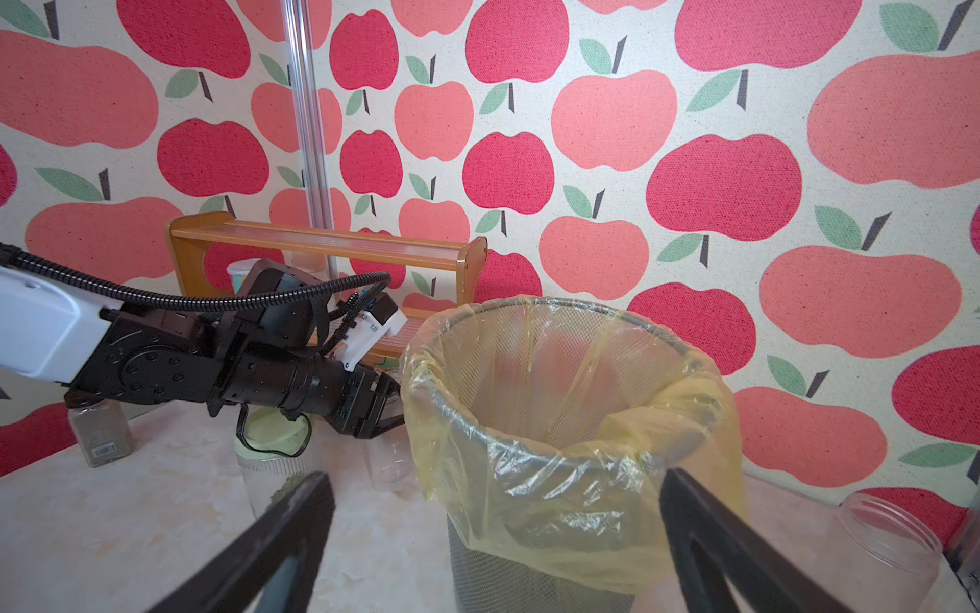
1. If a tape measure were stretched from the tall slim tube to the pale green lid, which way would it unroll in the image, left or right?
Left.
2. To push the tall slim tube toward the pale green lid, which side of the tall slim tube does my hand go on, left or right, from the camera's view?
Right.
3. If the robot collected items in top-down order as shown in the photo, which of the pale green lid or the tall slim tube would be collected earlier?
The pale green lid.
